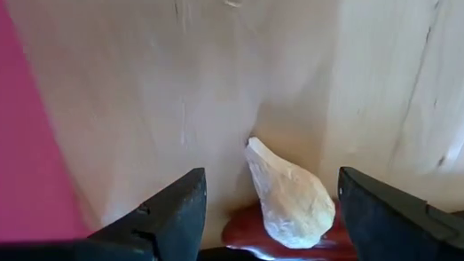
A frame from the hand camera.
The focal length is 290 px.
To aim directly at the whitish garlic bulb, the end effector must shift, in its own camera frame, down.
Horizontally, the whitish garlic bulb is offset from the gripper to the right.
The camera's distance to the whitish garlic bulb comes out to 15.3 cm.
